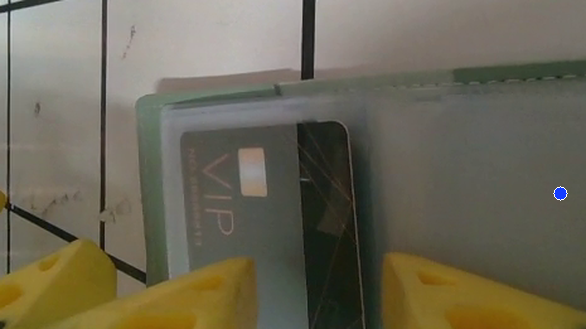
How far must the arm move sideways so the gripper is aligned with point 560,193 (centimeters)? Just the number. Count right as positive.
3.9

